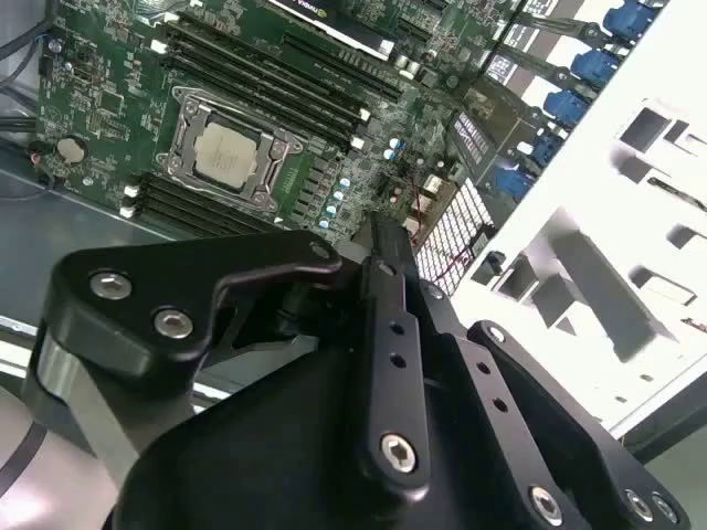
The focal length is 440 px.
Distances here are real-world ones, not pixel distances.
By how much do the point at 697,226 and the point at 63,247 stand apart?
0.555 meters

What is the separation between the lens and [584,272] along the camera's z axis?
0.355m

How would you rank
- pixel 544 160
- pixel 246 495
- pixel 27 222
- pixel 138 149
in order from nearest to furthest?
pixel 246 495
pixel 544 160
pixel 138 149
pixel 27 222

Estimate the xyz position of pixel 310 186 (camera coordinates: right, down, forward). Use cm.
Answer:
(-3.2, -6.0, 34.9)

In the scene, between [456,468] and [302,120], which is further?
[302,120]

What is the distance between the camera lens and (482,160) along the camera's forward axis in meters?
0.239

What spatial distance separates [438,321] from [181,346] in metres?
0.067

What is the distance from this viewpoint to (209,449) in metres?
0.060

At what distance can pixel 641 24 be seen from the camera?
17.7 cm

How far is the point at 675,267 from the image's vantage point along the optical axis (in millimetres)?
395

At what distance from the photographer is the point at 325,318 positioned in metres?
0.115

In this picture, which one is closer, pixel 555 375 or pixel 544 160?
pixel 544 160

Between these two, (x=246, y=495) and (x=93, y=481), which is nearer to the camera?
(x=246, y=495)

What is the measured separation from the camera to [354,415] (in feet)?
0.230

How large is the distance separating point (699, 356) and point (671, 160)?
24.7cm

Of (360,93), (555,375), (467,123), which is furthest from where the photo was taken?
(555,375)

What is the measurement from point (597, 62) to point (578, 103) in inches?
0.69

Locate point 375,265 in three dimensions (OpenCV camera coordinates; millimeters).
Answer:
(7, 1, 127)

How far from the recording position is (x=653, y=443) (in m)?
1.834

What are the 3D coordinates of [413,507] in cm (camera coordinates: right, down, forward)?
(0.9, 3.6, 6.3)

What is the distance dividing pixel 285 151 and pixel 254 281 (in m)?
0.260

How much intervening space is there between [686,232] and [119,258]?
442mm

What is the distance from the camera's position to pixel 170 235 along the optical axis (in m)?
0.382
